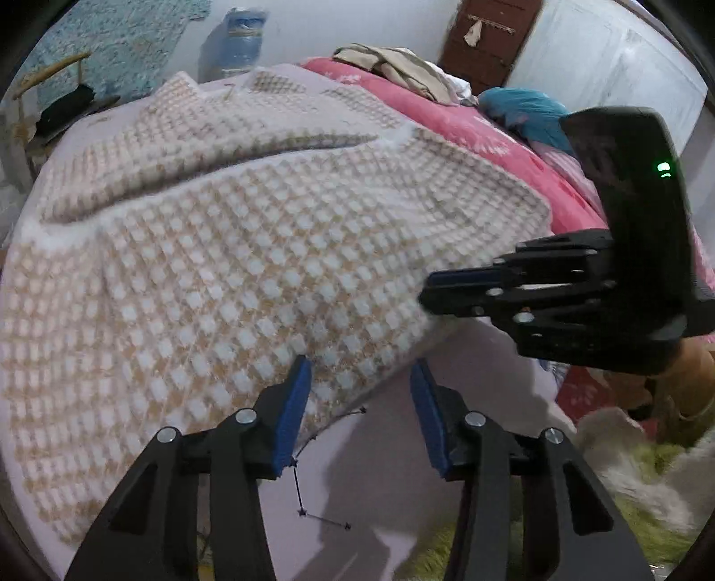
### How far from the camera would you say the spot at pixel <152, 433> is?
0.079 meters.

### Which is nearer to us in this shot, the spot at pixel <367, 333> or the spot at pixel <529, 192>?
The spot at pixel <367, 333>.

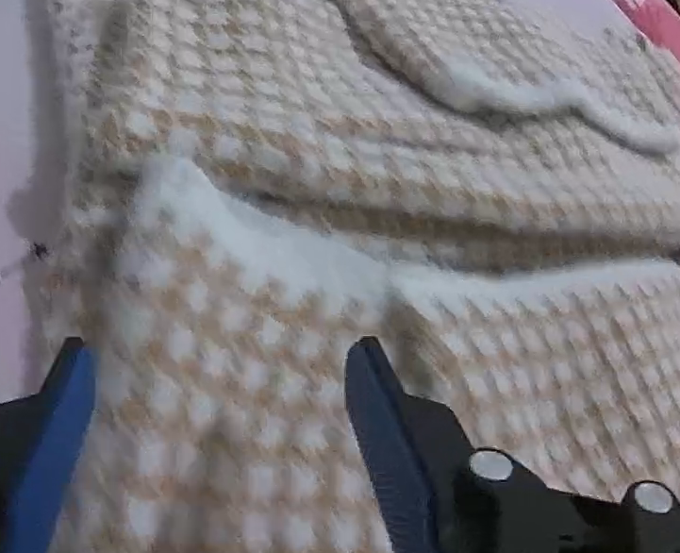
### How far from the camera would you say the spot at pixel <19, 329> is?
0.147 meters.

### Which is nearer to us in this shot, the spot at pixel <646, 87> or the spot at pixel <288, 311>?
The spot at pixel <288, 311>.

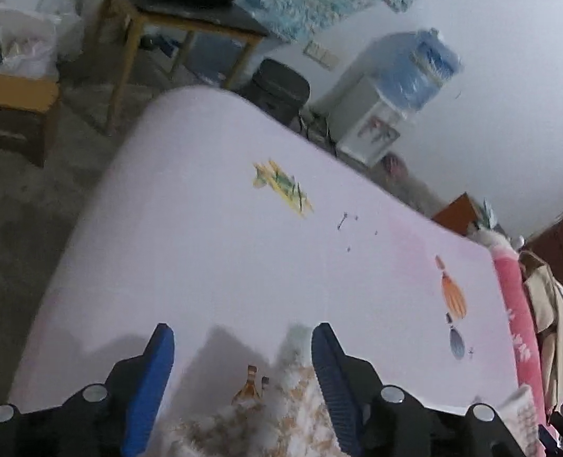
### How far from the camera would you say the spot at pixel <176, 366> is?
0.153 meters.

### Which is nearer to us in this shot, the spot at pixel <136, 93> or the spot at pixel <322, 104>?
The spot at pixel <136, 93>.

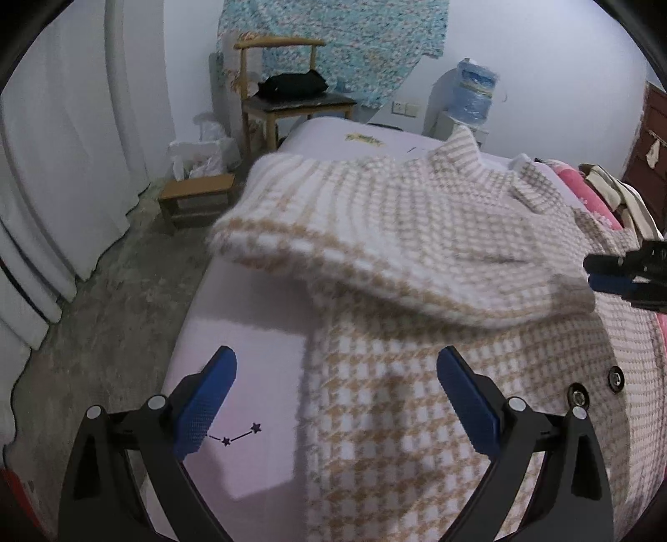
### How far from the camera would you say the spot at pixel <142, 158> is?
0.969 meters.

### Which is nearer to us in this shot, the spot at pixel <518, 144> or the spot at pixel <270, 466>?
The spot at pixel <270, 466>.

